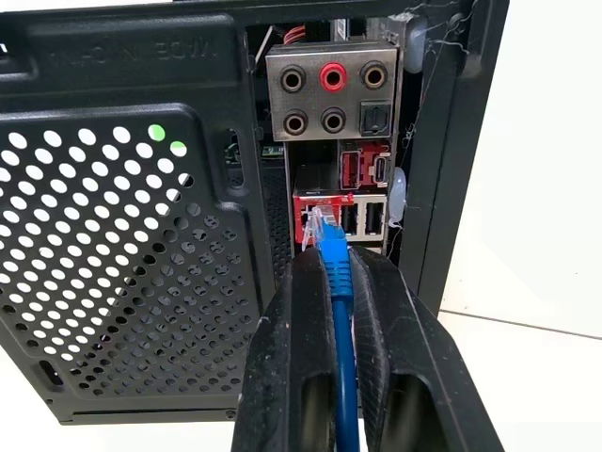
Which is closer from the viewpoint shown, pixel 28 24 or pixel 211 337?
pixel 28 24

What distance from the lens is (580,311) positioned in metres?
0.237

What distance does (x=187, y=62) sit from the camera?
0.099m

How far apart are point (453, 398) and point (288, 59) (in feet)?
0.286

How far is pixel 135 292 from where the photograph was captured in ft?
0.483

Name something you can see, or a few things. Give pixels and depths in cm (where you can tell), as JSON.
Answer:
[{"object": "port", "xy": [305, 217], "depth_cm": 13.0}, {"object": "blue ethernet cable", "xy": [336, 269]}]

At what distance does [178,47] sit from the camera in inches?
3.80

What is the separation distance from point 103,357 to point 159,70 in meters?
0.131

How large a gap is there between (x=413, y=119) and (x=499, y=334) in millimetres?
177

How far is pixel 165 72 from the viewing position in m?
0.100

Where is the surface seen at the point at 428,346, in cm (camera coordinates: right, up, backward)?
(2.2, -2.0, -6.2)

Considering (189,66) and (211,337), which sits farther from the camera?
(211,337)

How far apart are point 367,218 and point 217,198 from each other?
0.052 m

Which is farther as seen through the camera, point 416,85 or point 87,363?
point 87,363

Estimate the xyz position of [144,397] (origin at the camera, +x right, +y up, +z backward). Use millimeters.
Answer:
(-77, -87, -186)

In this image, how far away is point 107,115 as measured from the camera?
0.351 ft

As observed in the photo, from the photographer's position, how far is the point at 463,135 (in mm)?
110

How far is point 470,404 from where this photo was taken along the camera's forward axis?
2.16 inches
